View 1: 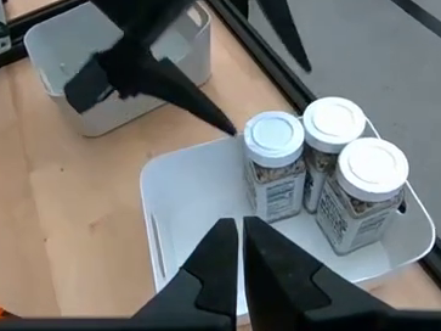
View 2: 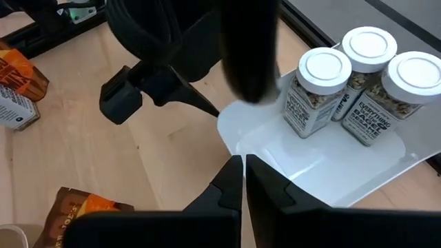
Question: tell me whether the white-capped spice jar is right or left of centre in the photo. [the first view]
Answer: right

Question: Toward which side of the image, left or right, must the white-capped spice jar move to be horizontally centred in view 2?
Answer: left

